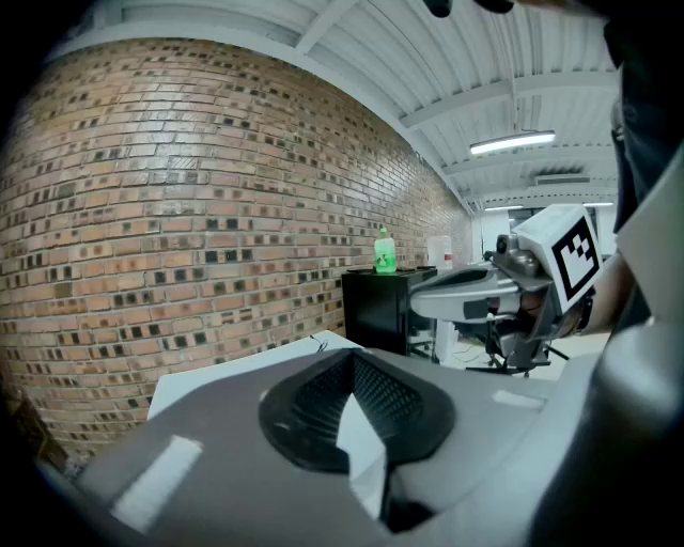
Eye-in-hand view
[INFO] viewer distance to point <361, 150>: 40.0 in
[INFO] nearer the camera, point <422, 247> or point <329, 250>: Point <329, 250>
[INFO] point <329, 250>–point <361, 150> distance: 32.3 in
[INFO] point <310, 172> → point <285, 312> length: 28.2 in
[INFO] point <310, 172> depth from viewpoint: 29.8 in
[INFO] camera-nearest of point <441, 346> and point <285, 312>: Point <285, 312>
